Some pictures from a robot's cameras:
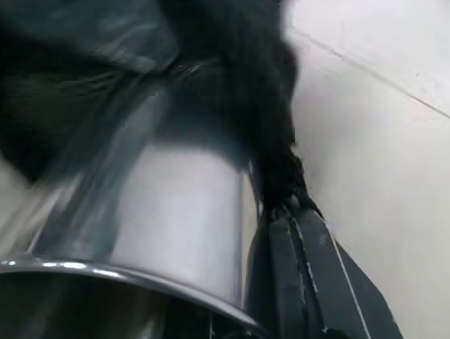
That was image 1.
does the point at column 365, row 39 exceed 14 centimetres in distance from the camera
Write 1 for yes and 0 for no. 1
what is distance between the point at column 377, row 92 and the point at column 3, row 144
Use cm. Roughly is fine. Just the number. 16
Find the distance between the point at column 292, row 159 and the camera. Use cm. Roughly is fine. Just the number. 9
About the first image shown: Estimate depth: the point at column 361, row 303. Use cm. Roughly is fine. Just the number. 6
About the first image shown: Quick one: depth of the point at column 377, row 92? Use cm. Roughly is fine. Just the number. 19
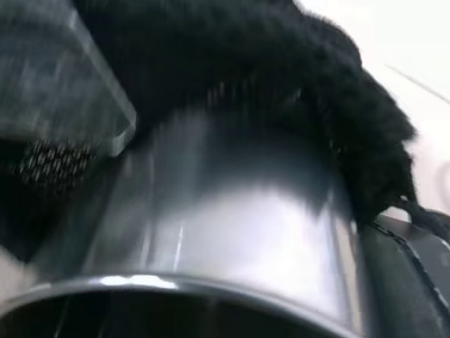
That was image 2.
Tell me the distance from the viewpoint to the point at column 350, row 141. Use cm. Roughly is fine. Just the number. 7
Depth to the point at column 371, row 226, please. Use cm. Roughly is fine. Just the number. 7
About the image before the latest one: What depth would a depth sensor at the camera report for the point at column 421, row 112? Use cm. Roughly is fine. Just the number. 18
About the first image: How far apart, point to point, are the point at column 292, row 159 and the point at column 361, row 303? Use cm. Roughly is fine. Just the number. 4
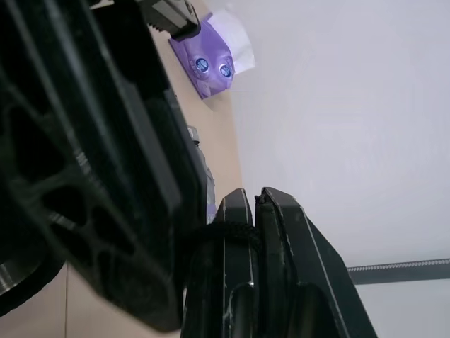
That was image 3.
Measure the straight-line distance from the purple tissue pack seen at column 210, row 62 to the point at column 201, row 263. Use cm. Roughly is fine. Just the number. 43
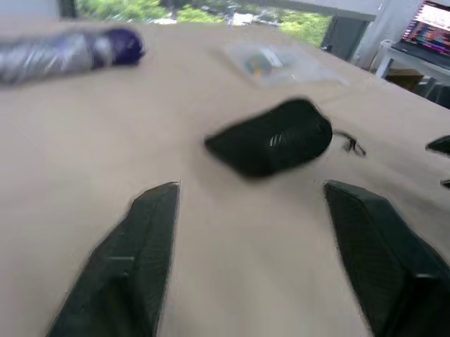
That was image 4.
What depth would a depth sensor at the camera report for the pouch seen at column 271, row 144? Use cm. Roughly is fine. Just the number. 23
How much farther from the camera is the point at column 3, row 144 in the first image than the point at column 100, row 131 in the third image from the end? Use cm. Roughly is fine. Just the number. 4
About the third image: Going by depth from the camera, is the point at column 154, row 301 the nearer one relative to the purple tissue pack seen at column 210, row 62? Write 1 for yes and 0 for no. 1
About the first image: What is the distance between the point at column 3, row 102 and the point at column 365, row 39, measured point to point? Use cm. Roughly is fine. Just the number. 19
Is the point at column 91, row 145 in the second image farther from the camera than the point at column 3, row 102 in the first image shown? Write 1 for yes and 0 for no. 0
